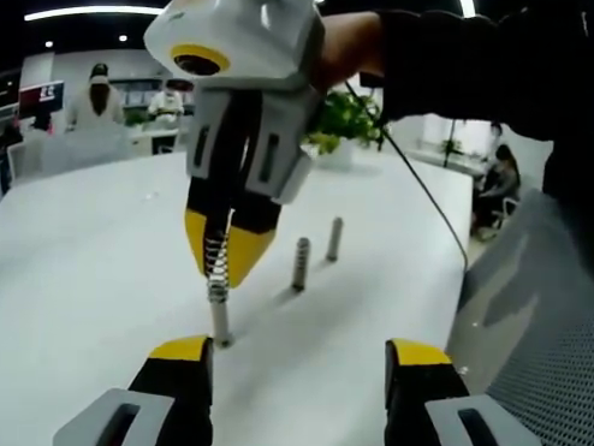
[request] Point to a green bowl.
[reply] I don't see the green bowl anywhere in the frame.
[request] Where in the image can you see a spring?
[reply] x=214, y=261
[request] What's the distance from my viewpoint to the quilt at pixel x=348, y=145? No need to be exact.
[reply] I can't spot any quilt.
